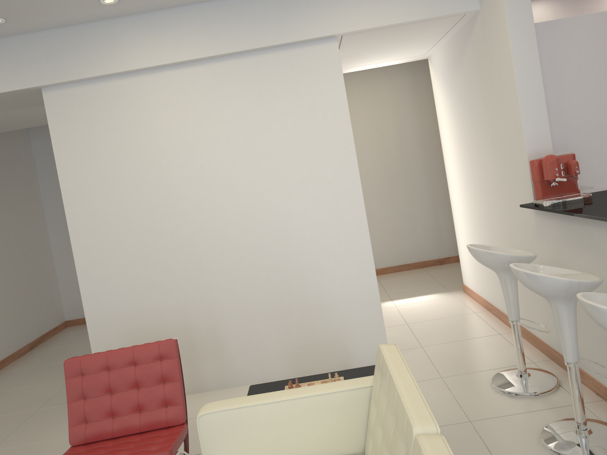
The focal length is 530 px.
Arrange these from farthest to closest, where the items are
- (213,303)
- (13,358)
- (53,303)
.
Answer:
(53,303) → (13,358) → (213,303)

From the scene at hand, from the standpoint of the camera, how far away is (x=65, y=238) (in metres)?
7.93

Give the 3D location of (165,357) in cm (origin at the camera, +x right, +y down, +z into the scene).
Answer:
(-86, 81, 333)

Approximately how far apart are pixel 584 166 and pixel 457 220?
2.11m

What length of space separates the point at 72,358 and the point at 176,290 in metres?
1.26

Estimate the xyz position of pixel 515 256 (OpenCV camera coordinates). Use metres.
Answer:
(1.37, 0.19, 3.42)

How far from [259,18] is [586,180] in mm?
2841

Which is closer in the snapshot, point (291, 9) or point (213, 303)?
point (291, 9)

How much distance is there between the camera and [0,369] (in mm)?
6357

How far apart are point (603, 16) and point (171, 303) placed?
13.4 ft

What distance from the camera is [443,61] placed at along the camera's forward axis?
17.7 ft

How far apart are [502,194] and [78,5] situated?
12.0ft

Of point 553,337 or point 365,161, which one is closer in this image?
point 553,337

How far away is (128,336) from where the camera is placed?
453 cm

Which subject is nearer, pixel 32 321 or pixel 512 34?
pixel 512 34

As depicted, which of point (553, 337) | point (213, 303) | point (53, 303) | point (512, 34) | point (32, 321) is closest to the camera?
point (512, 34)

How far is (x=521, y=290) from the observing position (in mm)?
4423

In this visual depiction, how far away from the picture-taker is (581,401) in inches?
114

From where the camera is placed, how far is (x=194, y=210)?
4.42m

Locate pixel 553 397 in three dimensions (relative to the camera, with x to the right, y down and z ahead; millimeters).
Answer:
(1621, 1097, 3479)

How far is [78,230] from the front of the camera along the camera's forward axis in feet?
14.6

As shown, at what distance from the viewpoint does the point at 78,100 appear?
4326 mm

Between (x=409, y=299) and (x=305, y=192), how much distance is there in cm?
259
